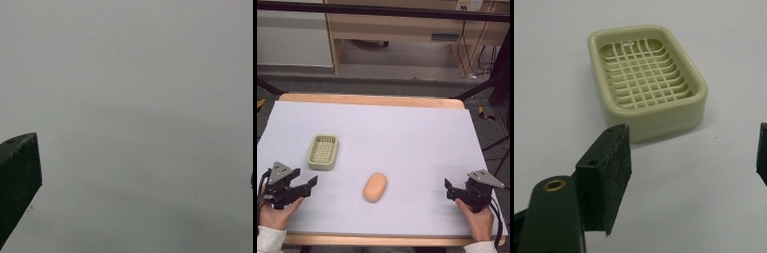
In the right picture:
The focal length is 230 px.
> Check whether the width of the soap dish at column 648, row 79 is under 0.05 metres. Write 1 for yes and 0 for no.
0
